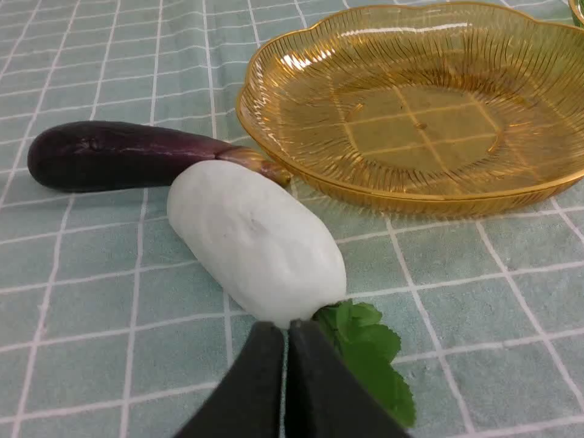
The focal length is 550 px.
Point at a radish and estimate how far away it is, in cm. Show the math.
Location: (261, 242)
Edges: (215, 279), (299, 202)
Apparent span = √((299 − 215)² + (279 − 202)²) = 114 px
Actual span ≈ 5.4 cm
Distance = focal length × actual span ÷ apparent span = 550 × 5.4 ÷ 114 = 26.1 cm
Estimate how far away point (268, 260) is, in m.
0.24
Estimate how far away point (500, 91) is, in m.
0.41
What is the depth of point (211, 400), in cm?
8.3
